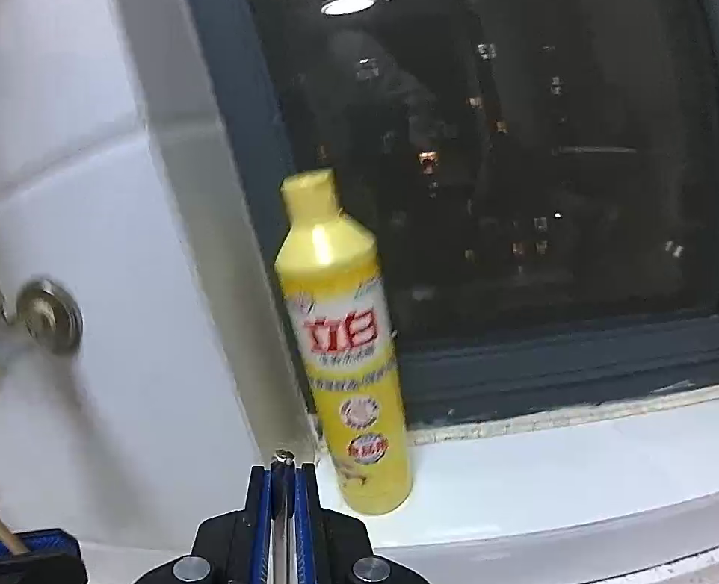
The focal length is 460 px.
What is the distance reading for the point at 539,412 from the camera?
0.380 metres

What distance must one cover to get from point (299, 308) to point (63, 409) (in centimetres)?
17.9

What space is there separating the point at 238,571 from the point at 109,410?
23.2 centimetres

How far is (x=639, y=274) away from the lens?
1.108ft

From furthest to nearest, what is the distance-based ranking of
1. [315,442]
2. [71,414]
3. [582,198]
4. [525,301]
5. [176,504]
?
[315,442] → [525,301] → [582,198] → [176,504] → [71,414]

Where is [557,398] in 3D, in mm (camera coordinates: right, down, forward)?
(179, 86, 373)

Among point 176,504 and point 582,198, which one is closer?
point 176,504

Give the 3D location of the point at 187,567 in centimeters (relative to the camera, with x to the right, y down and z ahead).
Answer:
(-3.0, 4.9, 6.8)

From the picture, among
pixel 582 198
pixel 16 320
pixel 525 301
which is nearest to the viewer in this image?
pixel 16 320

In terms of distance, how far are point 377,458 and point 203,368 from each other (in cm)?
13.4

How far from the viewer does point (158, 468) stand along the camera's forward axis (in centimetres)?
27.2

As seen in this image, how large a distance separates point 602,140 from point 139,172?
1.031ft

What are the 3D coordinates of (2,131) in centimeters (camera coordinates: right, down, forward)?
(-19.0, -10.2, 18.8)

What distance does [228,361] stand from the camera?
0.241 metres

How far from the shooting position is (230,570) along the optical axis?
7.1 cm

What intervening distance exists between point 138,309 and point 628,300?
370 millimetres

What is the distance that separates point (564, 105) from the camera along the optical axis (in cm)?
29.8

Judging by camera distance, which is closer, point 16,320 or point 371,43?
point 16,320

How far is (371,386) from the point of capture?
275 millimetres

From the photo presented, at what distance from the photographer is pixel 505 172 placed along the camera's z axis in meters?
0.321

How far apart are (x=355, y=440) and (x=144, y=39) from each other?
0.892 feet

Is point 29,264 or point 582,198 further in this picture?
point 582,198

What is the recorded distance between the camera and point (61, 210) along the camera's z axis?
0.207m
